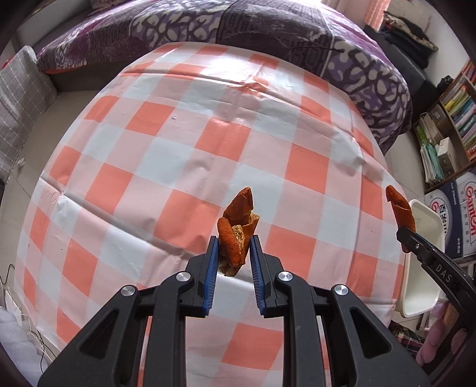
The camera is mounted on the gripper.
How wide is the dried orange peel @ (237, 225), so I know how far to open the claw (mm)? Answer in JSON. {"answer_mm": 23}
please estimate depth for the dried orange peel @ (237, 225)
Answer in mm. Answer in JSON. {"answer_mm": 117}
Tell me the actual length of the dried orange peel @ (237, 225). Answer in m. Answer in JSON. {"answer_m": 0.058}
